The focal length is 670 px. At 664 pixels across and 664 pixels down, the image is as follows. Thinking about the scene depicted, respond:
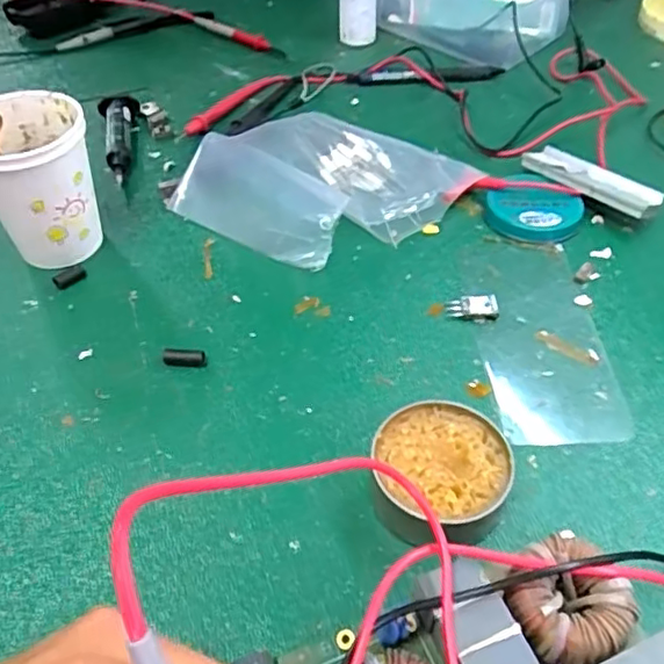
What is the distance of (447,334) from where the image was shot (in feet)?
1.294

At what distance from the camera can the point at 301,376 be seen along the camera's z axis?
37.3 cm

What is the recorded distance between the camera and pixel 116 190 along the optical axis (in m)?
0.491

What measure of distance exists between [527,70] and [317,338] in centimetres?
38.1

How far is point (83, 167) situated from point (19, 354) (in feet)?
0.381

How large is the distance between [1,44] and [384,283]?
508 mm

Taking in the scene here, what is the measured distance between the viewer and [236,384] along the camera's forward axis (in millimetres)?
373

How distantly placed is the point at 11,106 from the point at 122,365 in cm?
17.8

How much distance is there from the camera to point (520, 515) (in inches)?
12.37

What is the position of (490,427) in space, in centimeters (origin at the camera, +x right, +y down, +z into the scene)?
(7.5, 4.5, 31.8)

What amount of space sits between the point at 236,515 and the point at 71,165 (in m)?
0.223

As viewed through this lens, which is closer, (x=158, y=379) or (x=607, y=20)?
(x=158, y=379)

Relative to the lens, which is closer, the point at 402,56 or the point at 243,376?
the point at 243,376

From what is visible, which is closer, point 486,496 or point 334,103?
point 486,496

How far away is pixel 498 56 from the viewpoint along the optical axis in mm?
621

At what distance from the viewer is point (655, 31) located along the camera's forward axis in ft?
2.127

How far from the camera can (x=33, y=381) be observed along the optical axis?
0.374m

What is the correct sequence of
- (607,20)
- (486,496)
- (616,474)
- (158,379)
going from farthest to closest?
(607,20) → (158,379) → (616,474) → (486,496)

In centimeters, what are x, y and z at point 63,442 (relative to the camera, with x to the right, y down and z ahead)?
(-13.8, 5.7, 34.6)

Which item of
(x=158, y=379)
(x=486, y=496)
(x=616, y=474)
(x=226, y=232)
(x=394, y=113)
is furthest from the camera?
(x=394, y=113)

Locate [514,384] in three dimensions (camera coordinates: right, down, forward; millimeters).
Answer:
(100, 29, 366)

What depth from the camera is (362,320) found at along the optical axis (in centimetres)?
40.1

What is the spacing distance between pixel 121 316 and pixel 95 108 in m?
0.248
